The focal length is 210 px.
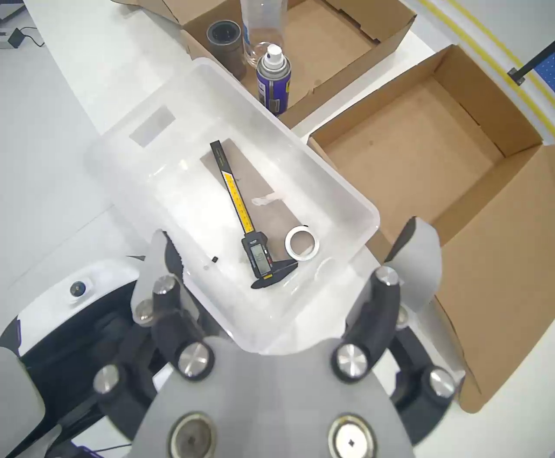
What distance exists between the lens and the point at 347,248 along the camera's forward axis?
8.88 inches

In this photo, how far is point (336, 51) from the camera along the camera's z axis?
366mm

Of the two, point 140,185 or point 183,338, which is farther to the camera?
point 140,185

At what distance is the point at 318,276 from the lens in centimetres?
22.1

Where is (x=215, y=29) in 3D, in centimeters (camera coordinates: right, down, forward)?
(-9.1, -28.2, 29.2)

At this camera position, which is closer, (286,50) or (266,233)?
(266,233)

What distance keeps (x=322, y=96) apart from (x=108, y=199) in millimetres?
1095

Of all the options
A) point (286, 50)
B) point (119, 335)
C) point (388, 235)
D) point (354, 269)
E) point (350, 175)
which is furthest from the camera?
point (119, 335)

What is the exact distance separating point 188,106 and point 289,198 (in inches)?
7.59

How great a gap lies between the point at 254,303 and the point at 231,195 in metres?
0.160

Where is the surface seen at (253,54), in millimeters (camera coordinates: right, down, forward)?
(-38, -266, 324)

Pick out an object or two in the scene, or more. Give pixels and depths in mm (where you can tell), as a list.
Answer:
- yellow-and-black digital caliper (243, 208): 305 mm
- clear plastic bin (277, 126)
- silver ring (301, 243)

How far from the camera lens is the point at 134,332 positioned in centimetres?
7.7

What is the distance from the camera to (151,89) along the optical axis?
0.348 m

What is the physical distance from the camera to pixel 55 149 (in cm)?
97.5

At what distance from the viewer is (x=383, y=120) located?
346 mm

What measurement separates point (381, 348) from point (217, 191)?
0.297 m

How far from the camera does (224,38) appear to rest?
30.2 cm
